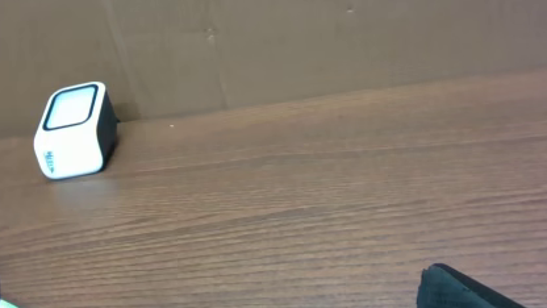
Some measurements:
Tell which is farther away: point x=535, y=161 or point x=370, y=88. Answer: point x=370, y=88
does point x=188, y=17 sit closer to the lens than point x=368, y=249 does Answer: no
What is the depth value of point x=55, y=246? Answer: 0.421 meters
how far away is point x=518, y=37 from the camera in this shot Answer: 0.578 meters
